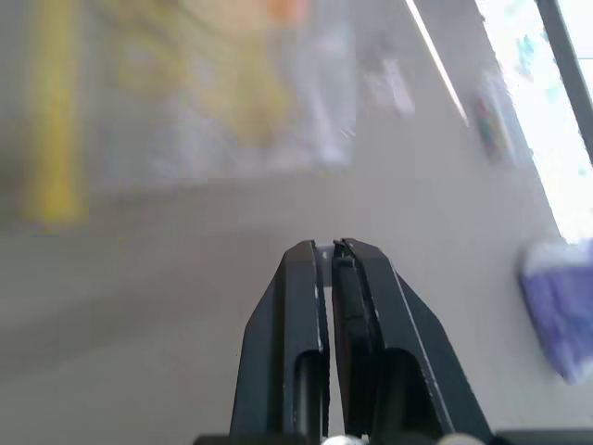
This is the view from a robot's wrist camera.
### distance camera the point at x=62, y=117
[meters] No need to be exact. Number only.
0.11

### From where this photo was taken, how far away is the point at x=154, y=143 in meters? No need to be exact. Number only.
0.12

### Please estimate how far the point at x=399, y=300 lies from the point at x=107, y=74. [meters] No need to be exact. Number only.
0.12

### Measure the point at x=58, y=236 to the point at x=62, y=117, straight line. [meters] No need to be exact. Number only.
0.04

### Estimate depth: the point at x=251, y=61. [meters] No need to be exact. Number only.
0.17

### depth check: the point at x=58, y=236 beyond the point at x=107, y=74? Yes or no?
no

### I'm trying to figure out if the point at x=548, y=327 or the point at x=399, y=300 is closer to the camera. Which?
point at x=399, y=300

